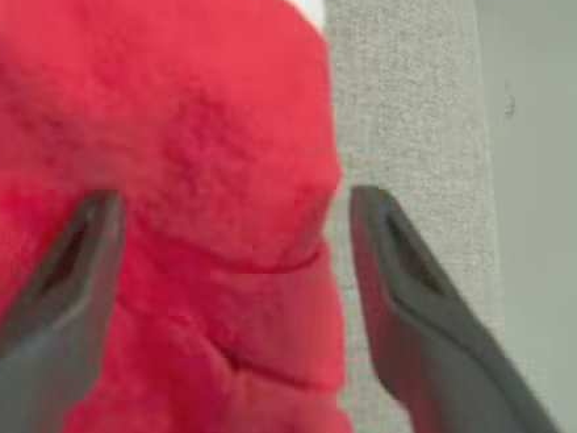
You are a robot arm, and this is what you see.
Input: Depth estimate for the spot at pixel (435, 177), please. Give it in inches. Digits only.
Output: 8.3
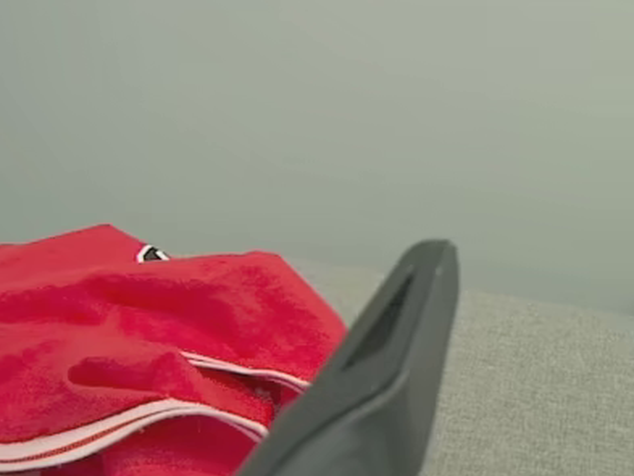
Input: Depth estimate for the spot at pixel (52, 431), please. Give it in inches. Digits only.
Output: 10.9
